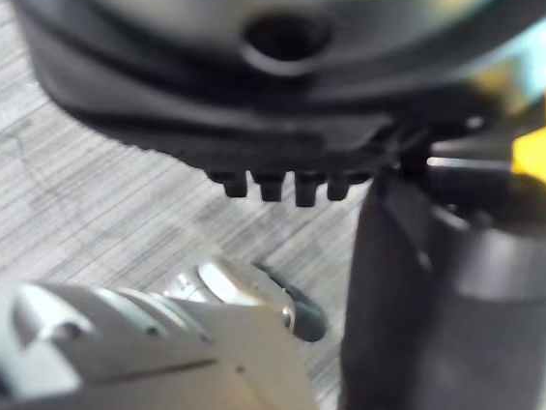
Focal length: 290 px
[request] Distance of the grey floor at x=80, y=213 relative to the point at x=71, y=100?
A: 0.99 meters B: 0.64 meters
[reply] B
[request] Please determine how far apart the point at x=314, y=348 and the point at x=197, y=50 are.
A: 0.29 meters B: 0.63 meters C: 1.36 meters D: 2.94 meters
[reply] B
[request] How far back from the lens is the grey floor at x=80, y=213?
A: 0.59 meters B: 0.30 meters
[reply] A
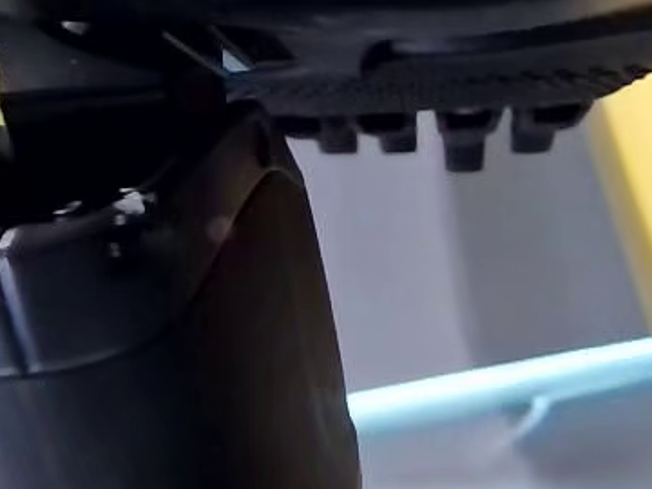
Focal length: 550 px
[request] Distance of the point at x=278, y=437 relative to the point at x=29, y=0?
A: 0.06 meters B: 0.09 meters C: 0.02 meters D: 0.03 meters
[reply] A
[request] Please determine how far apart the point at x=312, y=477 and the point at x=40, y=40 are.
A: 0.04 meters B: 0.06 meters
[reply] B
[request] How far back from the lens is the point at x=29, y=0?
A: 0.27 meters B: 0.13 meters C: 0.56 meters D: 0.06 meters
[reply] D
